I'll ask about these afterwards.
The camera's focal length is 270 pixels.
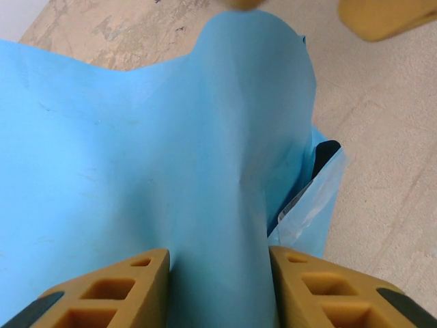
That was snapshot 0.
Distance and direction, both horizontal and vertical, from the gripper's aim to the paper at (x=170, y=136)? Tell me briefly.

1.9 centimeters to the left and 3.4 centimeters up.

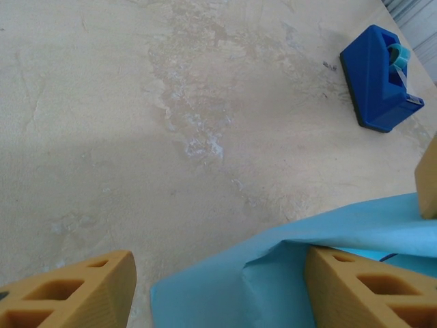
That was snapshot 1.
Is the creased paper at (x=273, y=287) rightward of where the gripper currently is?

yep

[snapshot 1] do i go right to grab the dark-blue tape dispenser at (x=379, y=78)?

yep

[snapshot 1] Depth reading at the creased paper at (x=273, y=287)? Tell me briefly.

The creased paper at (x=273, y=287) sits about 9.4 centimeters away.

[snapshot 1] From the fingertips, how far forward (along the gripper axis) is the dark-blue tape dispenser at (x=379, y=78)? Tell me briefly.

33.0 centimeters ahead.

